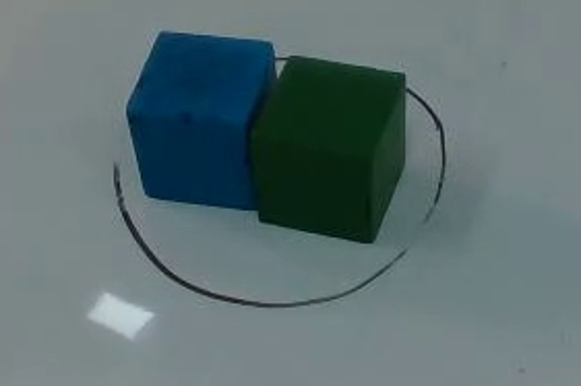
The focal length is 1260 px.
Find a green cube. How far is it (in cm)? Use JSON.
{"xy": [331, 129], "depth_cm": 47.5}
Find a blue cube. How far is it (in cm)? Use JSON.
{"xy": [201, 87], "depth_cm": 49.3}
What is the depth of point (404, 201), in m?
0.517
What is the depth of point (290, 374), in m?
0.461
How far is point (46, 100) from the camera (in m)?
0.574
